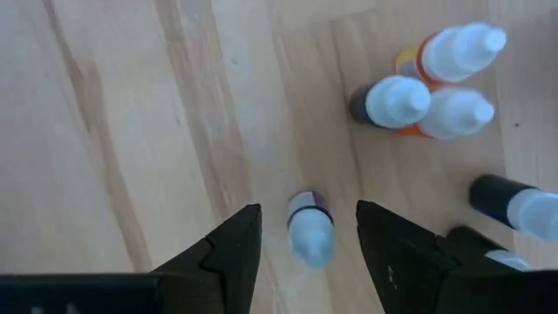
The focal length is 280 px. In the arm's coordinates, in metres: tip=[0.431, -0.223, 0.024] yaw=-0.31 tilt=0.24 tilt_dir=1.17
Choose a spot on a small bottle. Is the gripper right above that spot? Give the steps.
Small bottle: pixel (390, 103)
Spot straight below the gripper: (307, 209)
Error right in the picture ≈ 0.023 m
Error up in the picture ≈ 0.039 m
Picture right, in the arm's axes = (cos(yaw), sin(yaw)) = (cos(-0.31), sin(-0.31)) = (0.952, -0.305)
Picture up, in the arm's axes = (-sin(yaw), cos(yaw)) = (0.305, 0.952)
Move = error right * picture right + error up * picture up = 0.023 * (0.952, -0.305) + 0.039 * (0.305, 0.952) = (0.034, 0.030) m
Target = tip + move = (0.431, -0.223) + (0.034, 0.030) = (0.465, -0.193) m
Distance to move = sqrt(0.034^2 + 0.030^2) = 0.045 m
Lined up (within 0.02 m)? 0.045 >= 0.02, so no
